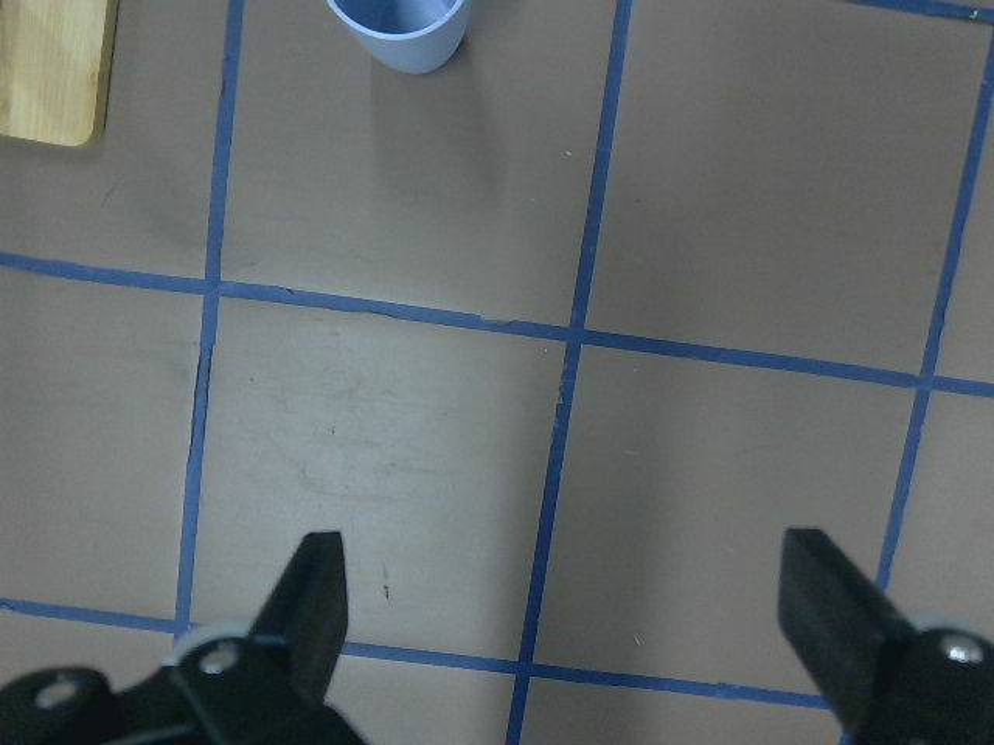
To line the gripper up with the cup, it needs to move seven centimetres left.
Seen from the hand camera, aiming at the cup calls for a shift up.
Projected onto the approach axis, the distance from the fingertips to the cup comes to twenty-four centimetres.
